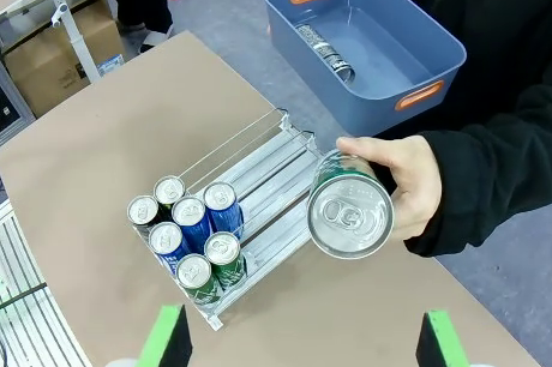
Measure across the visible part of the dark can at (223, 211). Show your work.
True span ≈ 4.6 cm
Opposite edges: (210, 216), (239, 206)
Apparent span = √((239 − 210)² + (216 − 206)²) = 31 px
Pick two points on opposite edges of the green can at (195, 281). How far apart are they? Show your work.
True span ≈ 4.7 cm
Opposite edges: (183, 287), (213, 274)
Apparent span = √((213 − 183)² + (287 − 274)²) = 33 px
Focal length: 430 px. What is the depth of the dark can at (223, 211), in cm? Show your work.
Depth = focal length × true span / apparent span = 430 × 4.6 / 31 = 63.8 cm
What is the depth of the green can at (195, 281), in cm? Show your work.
Depth = focal length × true span / apparent span = 430 × 4.7 / 33 = 61.2 cm
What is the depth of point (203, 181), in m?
0.835
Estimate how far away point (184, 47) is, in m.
1.022
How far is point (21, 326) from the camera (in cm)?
80.4
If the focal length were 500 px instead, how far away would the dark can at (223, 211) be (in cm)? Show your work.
Depth = focal length × true span / apparent span = 500 × 4.6 / 31 = 74.2 cm
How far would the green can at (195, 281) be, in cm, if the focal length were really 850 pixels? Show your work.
Depth = focal length × true span / apparent span = 850 × 4.7 / 33 = 121.1 cm
